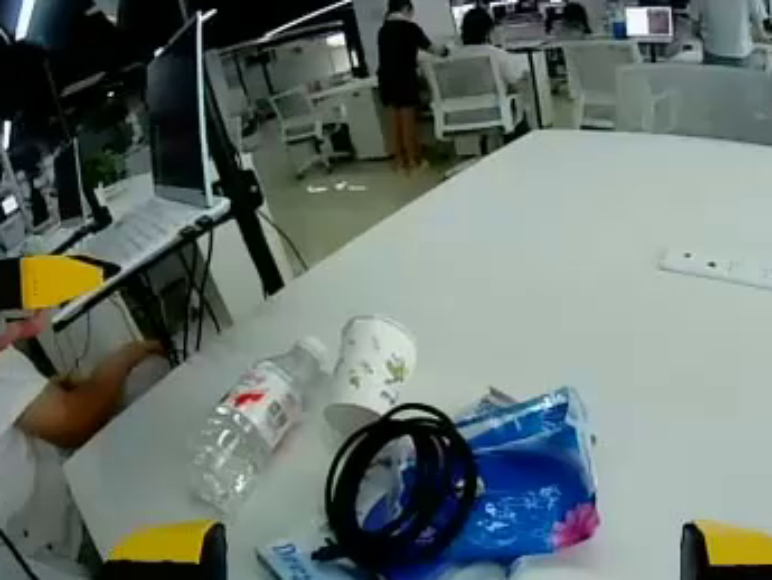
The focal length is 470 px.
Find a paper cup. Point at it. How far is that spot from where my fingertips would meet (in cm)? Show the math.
Where the fingertips would meet: at (480, 510), depth ≈ 12.8 cm
Paper cup: at (377, 343), depth ≈ 36.6 cm
Forward = object depth - fingertip depth = 36.6 - 12.8 = 23.8 cm
Right of the fingertips ≈ -6.1 cm
Down from the fingertips ≈ -3.5 cm
Distance = sqrt(forward^2 + right^2 + down^2) = sqrt(23.8^2 + (-6.1)^2 + (-3.5)^2) = 24.8 cm
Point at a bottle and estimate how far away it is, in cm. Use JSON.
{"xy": [262, 408], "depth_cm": 35.2}
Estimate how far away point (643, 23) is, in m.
2.64
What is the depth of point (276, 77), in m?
4.80
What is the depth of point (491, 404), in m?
0.35
